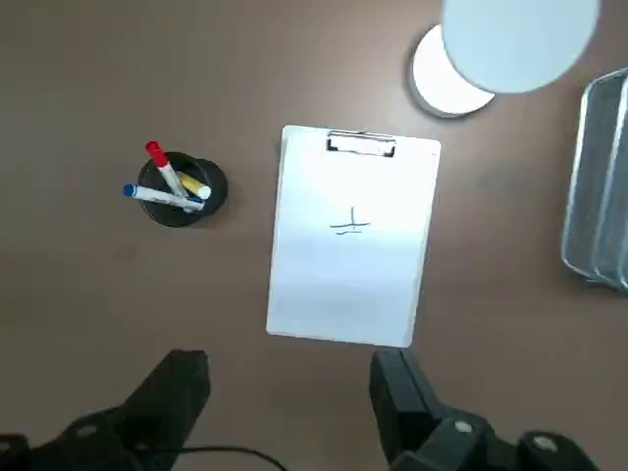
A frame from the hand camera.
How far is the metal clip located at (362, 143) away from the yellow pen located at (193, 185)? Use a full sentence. The vector from the metal clip located at (362, 143) to the yellow pen located at (193, 185) has a length of 23.3 centimeters.
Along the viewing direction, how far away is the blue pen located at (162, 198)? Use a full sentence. The blue pen located at (162, 198) lies at roughly 46.1 centimeters from the camera.
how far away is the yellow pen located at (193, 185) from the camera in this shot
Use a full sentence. From the viewpoint of this photo, the yellow pen located at (193, 185) is 46.3 centimeters away.
